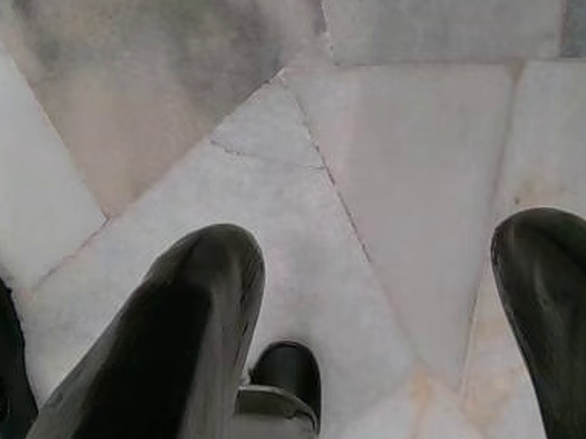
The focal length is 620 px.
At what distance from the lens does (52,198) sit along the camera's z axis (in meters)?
0.647

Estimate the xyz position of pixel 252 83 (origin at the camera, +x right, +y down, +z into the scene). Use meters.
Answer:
(-0.042, -0.140, 0.643)

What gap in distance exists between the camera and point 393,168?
25.22 inches

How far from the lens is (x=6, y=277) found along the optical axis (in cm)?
64.8

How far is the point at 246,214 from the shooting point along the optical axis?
0.642 meters

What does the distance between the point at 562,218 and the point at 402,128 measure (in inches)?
21.82

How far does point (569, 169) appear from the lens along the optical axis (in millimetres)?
642

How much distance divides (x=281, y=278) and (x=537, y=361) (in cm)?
56.0

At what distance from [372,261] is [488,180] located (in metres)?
0.149

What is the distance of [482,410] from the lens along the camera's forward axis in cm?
63.5

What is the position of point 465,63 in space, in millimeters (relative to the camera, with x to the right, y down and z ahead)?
(179, -162, 641)

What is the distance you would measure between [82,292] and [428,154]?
391mm

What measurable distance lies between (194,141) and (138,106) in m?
0.067

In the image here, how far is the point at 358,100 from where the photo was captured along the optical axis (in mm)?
642

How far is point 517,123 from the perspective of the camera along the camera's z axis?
2.104 feet

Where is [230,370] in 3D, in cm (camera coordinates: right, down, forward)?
(-0.8, 2.0, 7.9)

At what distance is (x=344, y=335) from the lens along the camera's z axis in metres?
0.638

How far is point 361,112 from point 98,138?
273 mm
